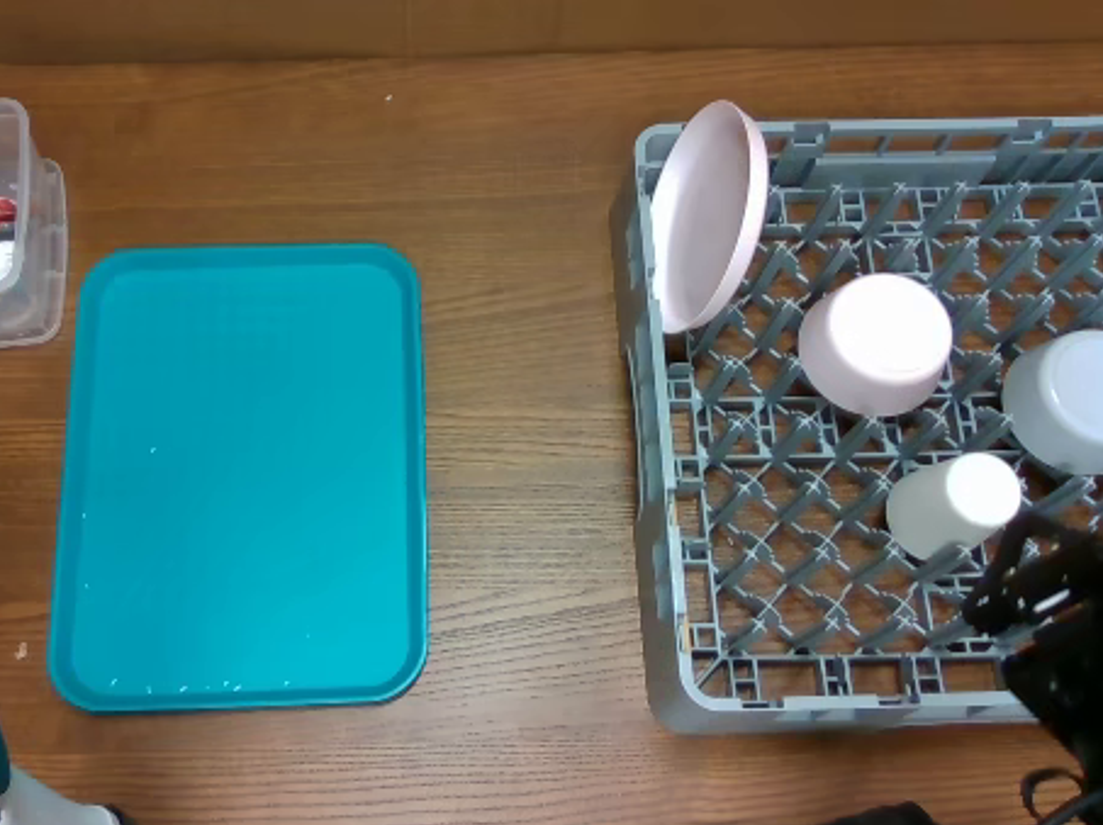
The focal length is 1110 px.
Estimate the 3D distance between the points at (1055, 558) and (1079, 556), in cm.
1.0
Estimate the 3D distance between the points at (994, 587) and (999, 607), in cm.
0.9
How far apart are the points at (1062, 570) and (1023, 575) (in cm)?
1.6
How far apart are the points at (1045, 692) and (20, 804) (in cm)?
48.6
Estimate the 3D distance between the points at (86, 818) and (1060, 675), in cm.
52.0
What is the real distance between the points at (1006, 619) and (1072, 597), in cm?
2.9
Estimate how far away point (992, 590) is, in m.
0.491
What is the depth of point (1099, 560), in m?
0.464
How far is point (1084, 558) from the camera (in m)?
0.465
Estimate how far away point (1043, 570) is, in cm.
47.4
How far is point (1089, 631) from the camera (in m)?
0.458
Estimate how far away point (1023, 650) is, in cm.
47.9
